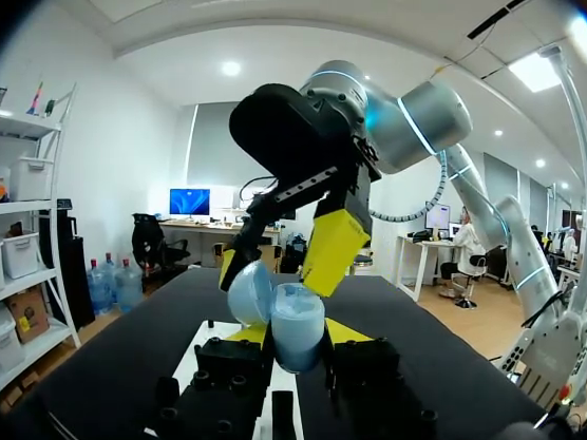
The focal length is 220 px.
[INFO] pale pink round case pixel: not visible
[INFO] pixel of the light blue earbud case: (297, 321)
